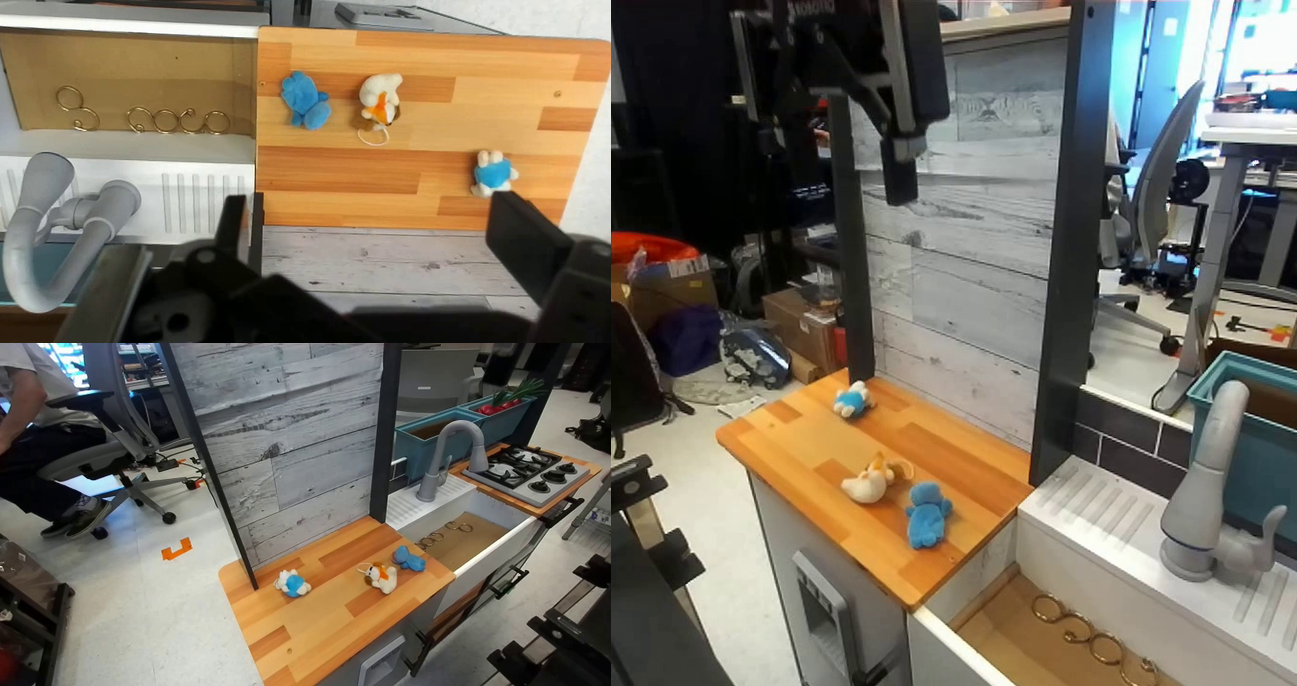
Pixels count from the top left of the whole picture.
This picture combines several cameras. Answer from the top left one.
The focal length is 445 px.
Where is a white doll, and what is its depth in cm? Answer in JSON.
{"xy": [380, 89], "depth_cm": 50.6}
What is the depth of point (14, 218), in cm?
35.0
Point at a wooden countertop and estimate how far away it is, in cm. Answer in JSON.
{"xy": [488, 83], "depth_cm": 52.3}
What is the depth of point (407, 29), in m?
0.520
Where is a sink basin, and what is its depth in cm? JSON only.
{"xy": [112, 73], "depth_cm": 58.5}
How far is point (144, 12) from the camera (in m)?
0.563
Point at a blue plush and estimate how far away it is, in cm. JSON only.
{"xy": [306, 100], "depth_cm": 49.4}
